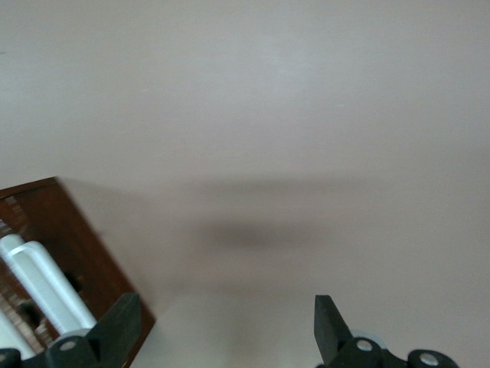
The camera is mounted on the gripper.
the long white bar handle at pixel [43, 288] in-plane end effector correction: Left: 27.9 centimetres and down: 13.3 centimetres
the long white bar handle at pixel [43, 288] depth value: 42.2 centimetres
